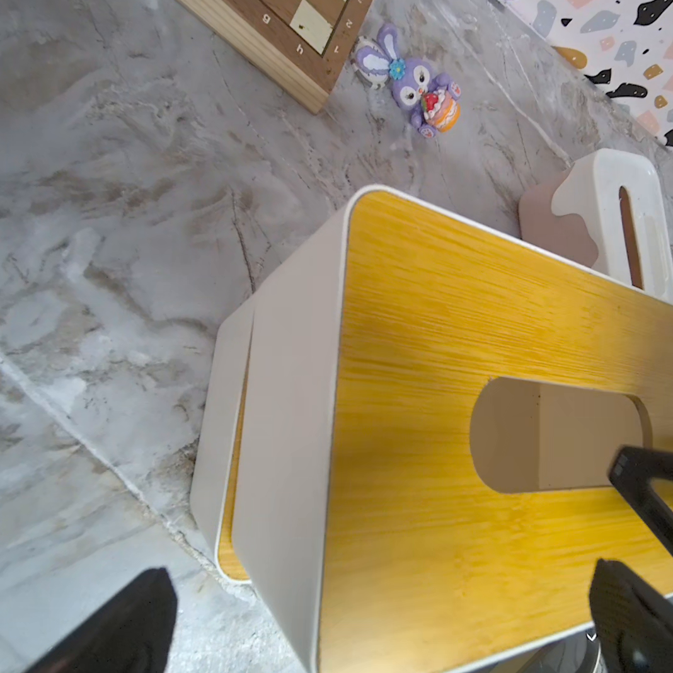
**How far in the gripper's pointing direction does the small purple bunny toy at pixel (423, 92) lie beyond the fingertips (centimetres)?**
Roughly 34.1 centimetres.

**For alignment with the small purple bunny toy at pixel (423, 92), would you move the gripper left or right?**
From what I can see, right.

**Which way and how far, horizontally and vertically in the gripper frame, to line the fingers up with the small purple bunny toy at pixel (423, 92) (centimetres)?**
Move the gripper 3.2 centimetres right and 10.5 centimetres up.

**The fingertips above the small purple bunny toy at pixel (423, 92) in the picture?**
No.

